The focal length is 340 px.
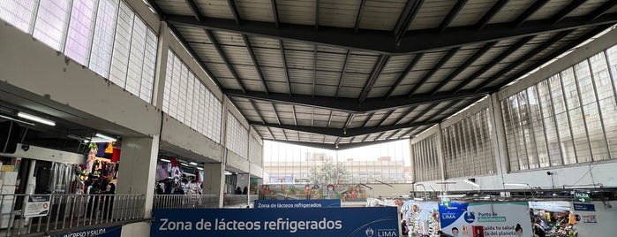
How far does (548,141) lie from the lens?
15.1 metres

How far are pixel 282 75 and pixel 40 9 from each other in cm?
1003

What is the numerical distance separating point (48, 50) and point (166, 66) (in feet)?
15.7

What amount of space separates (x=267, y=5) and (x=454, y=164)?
67.5ft

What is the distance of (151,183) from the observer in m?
9.25

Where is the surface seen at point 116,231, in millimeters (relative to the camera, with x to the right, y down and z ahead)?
(-4248, 2496, 7613)

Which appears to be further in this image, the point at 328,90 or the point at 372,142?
the point at 372,142

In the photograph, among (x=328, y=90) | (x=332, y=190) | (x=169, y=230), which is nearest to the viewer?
(x=169, y=230)

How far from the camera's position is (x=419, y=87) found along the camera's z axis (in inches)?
667

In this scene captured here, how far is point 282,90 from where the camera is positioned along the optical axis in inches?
695

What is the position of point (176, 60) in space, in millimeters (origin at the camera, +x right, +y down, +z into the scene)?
(-4478, -1969, 11688)

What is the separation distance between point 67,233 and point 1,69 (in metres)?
2.89

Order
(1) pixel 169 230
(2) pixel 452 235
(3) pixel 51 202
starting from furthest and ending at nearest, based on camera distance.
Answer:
(2) pixel 452 235
(3) pixel 51 202
(1) pixel 169 230

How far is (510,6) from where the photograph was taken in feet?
32.3

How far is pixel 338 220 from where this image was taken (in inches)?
182

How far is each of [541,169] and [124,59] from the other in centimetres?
1694

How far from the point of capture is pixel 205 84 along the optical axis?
48.2ft

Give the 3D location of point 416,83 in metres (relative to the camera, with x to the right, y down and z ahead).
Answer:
(5.14, -1.66, 16.38)

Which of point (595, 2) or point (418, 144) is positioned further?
point (418, 144)

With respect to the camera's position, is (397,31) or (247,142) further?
(247,142)

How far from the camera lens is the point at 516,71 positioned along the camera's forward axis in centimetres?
1616

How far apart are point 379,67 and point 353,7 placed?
4321 mm

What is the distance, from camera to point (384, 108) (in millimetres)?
18297
